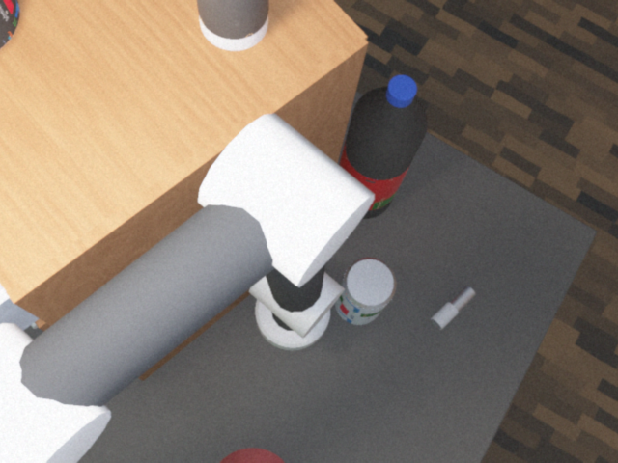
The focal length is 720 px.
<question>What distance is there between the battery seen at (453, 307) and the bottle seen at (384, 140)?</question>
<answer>299mm</answer>
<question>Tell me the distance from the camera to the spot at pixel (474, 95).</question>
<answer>2149mm</answer>
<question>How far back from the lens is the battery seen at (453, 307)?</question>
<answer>989mm</answer>
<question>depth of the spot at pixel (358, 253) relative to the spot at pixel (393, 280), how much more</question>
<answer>135mm</answer>
